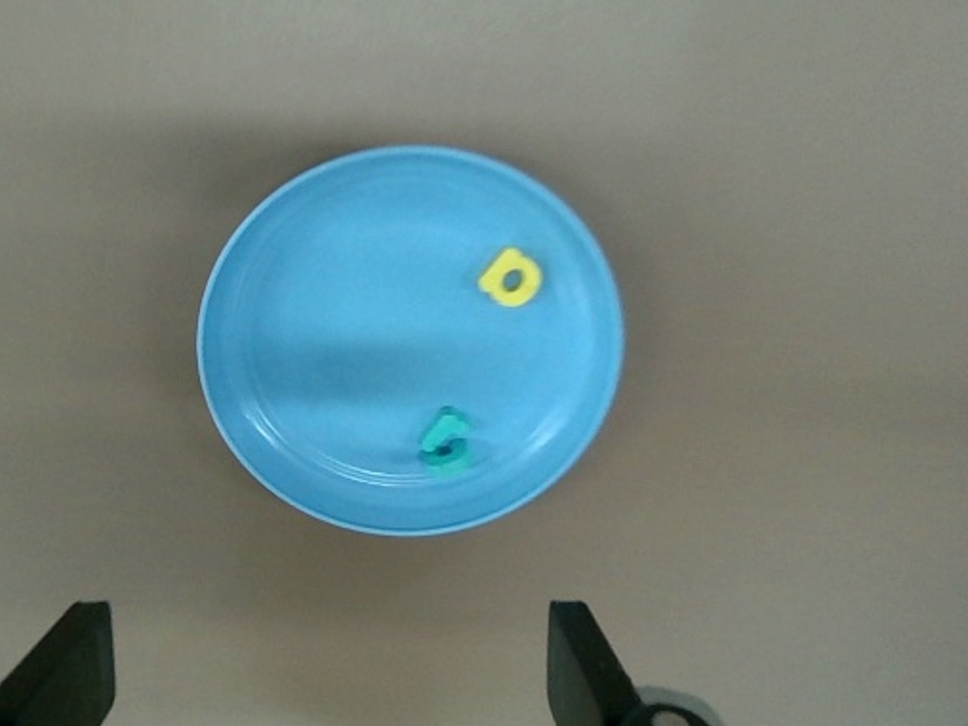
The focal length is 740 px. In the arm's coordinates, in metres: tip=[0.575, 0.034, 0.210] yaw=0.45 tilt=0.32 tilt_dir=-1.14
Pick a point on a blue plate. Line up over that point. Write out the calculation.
Blue plate: pixel (338, 332)
Where the gripper would land: (358, 296)
Offset right in the image ≈ -0.011 m
Offset up in the image ≈ -0.018 m
Image right, in the arm's axes = (cos(yaw), sin(yaw)) = (cos(0.45), sin(0.45)) = (0.900, 0.435)
Image up, in the arm's axes = (-sin(yaw), cos(yaw)) = (-0.435, 0.900)
Move = offset right × image right + offset up × image up = -0.011 × (0.900, 0.435) + (-0.018) × (-0.435, 0.900) = (-0.002, -0.021) m
Goal = tip + move = (0.575, 0.034) + (-0.002, -0.021) = (0.573, 0.013) m
Distance to move = √((-0.002)² + (-0.021)²) = 0.021 m
Lined up to begin with (within 0.02 m)? 0.021 ≥ 0.02, so no
